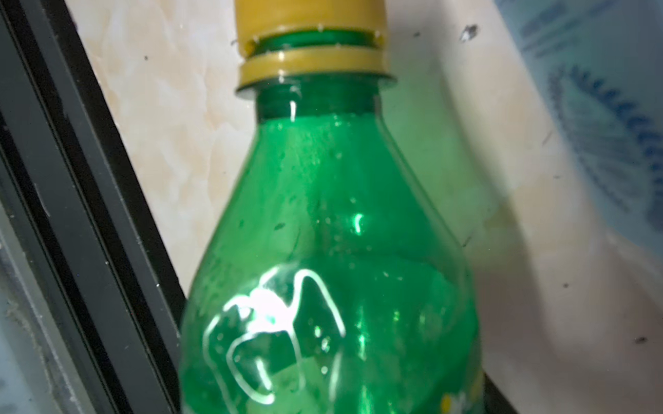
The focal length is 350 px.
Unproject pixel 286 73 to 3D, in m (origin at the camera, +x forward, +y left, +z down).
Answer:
(0.061, 0.008, -0.023)

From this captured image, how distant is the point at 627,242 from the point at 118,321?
172mm

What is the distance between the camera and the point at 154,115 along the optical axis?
118mm

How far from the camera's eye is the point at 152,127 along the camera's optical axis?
120mm

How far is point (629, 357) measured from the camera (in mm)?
94

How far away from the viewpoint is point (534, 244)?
94 millimetres

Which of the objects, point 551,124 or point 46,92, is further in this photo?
point 46,92

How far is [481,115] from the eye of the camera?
0.089 m

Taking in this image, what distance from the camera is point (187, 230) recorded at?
12.6 centimetres

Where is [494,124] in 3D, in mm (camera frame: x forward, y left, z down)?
(88, -43, -21)

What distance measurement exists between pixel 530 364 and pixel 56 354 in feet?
0.590

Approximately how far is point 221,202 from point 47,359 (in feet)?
0.364

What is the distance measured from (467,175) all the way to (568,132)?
0.087 feet

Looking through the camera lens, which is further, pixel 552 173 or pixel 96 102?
pixel 96 102

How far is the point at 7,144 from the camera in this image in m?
0.140

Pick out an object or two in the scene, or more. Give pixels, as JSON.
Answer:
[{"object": "green yellow-capped bottle", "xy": [335, 252]}]

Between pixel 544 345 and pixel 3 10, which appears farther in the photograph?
pixel 3 10

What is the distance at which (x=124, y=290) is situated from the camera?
0.461 ft
